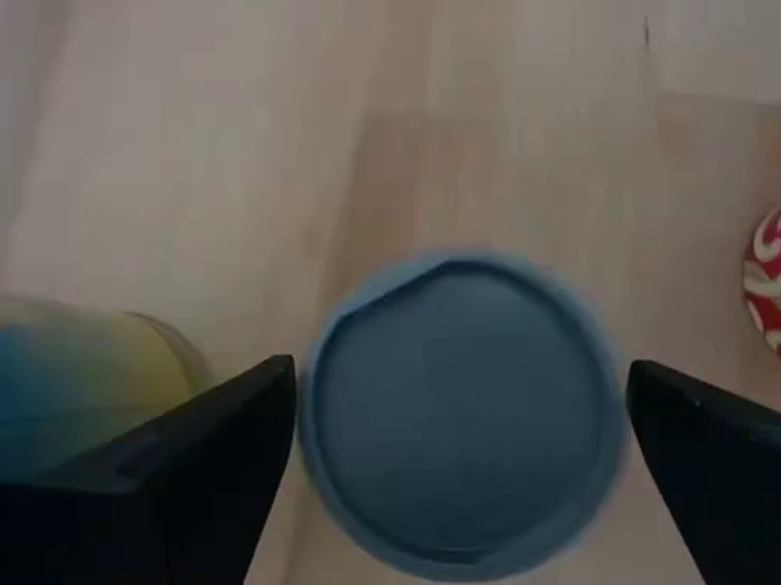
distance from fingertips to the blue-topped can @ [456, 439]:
11 millimeters
